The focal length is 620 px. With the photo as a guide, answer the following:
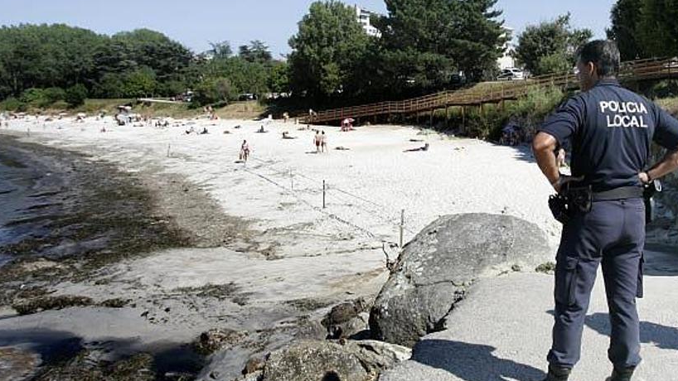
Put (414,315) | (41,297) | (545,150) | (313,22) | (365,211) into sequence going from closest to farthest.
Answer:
(545,150)
(414,315)
(41,297)
(365,211)
(313,22)

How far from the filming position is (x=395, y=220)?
634 inches

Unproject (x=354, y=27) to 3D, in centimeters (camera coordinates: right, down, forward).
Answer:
(148, -1570, 5958)

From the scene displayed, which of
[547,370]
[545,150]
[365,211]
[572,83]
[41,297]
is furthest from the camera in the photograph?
[572,83]

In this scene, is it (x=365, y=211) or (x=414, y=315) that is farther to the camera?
(x=365, y=211)

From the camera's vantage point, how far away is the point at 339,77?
5481cm

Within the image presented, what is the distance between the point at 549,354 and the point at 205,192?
20.0 metres

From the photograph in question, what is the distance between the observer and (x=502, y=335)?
17.7ft

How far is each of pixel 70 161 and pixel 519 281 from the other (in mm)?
36391

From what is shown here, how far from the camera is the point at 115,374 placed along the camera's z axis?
833cm

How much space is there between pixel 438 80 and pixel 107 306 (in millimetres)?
41289

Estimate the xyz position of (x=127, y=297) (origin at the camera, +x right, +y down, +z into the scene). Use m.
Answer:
(-3.97, 2.01, 11.64)

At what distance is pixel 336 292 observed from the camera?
10.8 meters

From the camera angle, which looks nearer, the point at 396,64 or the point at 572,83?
the point at 572,83

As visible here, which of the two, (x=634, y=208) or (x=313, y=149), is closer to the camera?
(x=634, y=208)

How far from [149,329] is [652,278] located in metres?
7.37

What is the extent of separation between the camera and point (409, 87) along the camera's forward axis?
163 feet

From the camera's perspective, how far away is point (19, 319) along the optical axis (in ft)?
35.6

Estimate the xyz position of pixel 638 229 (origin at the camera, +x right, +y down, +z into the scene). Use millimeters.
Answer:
(1934, 254, 3959)

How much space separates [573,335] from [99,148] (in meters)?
45.1

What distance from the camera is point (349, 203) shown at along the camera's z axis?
1868 centimetres

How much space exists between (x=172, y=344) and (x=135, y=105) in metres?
74.3

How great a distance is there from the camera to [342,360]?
526 cm
